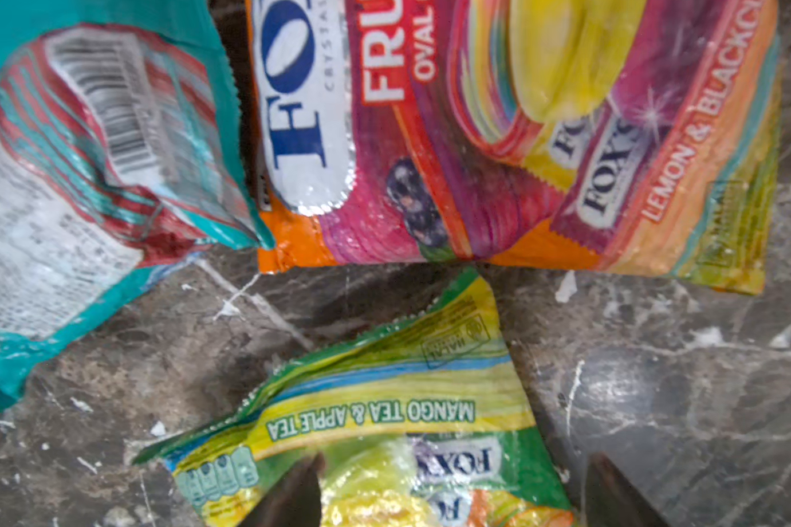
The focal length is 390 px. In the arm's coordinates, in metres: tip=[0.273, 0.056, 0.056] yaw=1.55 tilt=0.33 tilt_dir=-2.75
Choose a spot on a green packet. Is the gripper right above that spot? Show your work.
Green packet: at (449, 523)
Spot straight below the gripper: (457, 424)
Error right in the picture ~ -0.002 m
Error up in the picture ~ -0.029 m
Picture right, in the arm's axes = (cos(yaw), sin(yaw)) = (cos(1.55), sin(1.55)) = (0.021, 1.000)
Picture up, in the arm's axes = (-sin(yaw), cos(yaw)) = (-1.000, 0.021)
Move = error right * picture right + error up * picture up = -0.002 * (0.021, 1.000) + (-0.029) * (-1.000, 0.021) = (0.029, -0.003) m
Goal = tip + move = (0.273, 0.056) + (0.029, -0.003) = (0.302, 0.053) m
Distance to move = sqrt(0.029**2 + (-0.003)**2) = 0.029 m
Lined up (within 0.02 m)? 0.029 >= 0.02, so no
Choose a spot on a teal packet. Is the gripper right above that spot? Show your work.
Teal packet: at (71, 165)
Spot straight below the gripper: (457, 424)
Error right in the picture ~ -0.095 m
Error up in the picture ~ 0.071 m
Picture right, in the arm's axes = (cos(yaw), sin(yaw)) = (cos(1.55), sin(1.55)) = (0.021, 1.000)
Picture up, in the arm's axes = (-sin(yaw), cos(yaw)) = (-1.000, 0.021)
Move = error right * picture right + error up * picture up = -0.095 * (0.021, 1.000) + 0.071 * (-1.000, 0.021) = (-0.073, -0.094) m
Goal = tip + move = (0.273, 0.056) + (-0.073, -0.094) = (0.200, -0.038) m
Distance to move = sqrt((-0.073)**2 + (-0.094)**2) = 0.119 m
Lined up (within 0.02 m)? 0.119 >= 0.02, so no
